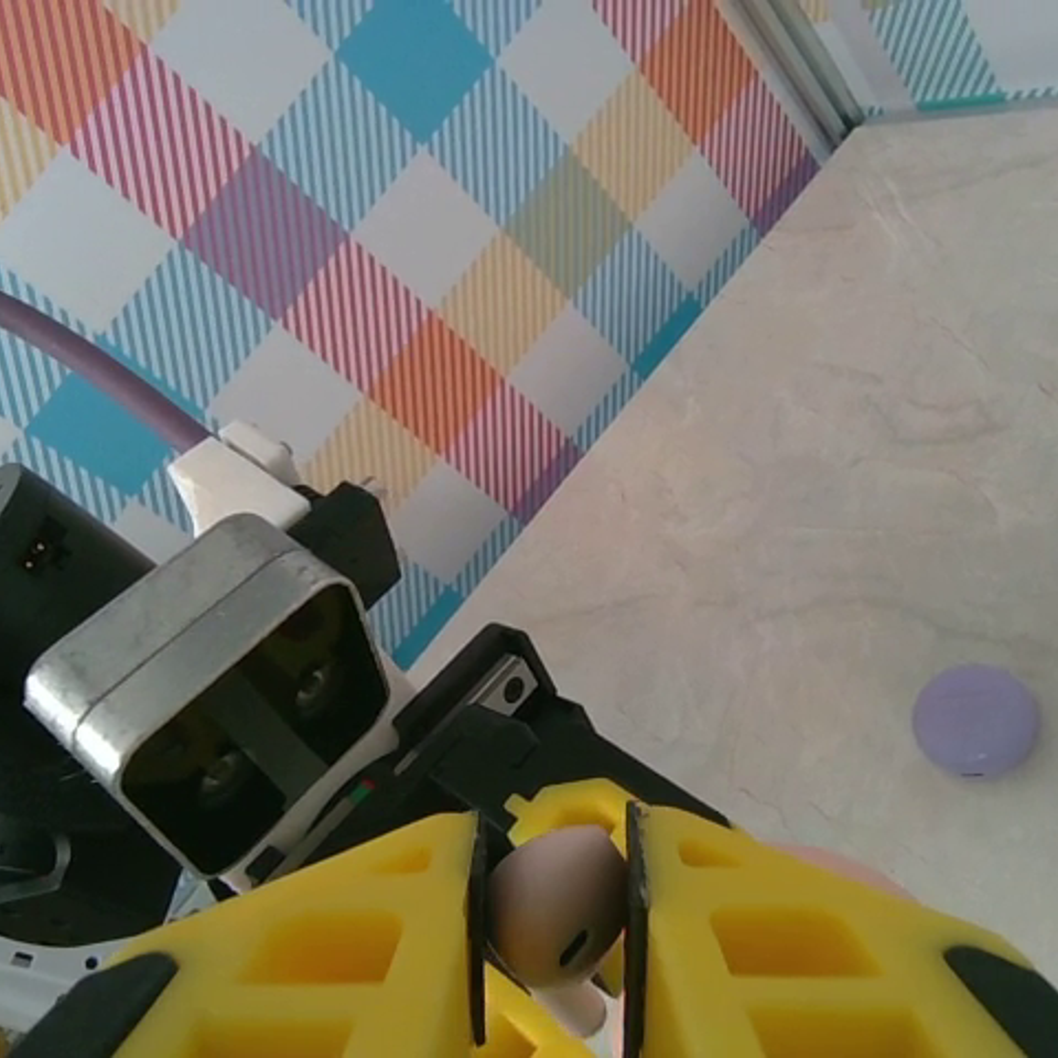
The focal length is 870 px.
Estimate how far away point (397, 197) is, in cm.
66.4
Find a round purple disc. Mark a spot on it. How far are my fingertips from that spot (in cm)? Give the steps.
Where the fingertips would meet: pixel (554, 858), depth ≈ 9.3 cm
Round purple disc: pixel (975, 715), depth ≈ 36.2 cm
Ahead = object depth − fingertip depth = 36.2 − 9.3 = 26.9 cm
Right of the fingertips ≈ 18.1 cm
Down from the fingertips ≈ 4.2 cm
Distance = √(ahead² + right² + down²) = √(26.9² + 18.1² + 4.2²) = 32.7 cm
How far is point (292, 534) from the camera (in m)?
0.142
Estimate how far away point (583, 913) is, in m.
0.085
